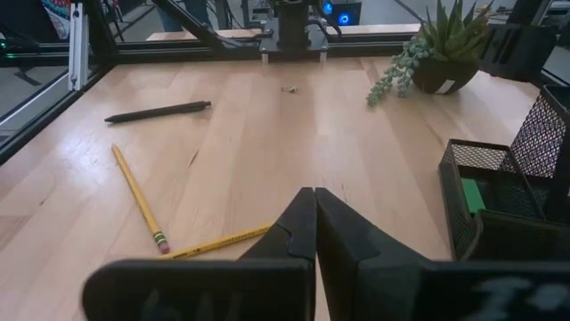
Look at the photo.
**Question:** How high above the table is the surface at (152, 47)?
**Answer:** 1.9cm

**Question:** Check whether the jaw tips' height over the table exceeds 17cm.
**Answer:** No

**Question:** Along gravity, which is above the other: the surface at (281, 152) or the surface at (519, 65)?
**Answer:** The surface at (519, 65)

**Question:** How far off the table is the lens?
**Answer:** 21.1cm

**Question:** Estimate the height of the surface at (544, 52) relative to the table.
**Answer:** 13.7cm

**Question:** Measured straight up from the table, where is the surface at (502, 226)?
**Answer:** 4.2cm

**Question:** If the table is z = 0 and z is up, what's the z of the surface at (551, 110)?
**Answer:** 8.8cm

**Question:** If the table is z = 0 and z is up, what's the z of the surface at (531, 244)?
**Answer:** 2.9cm

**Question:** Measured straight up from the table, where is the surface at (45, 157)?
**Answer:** 0.0cm

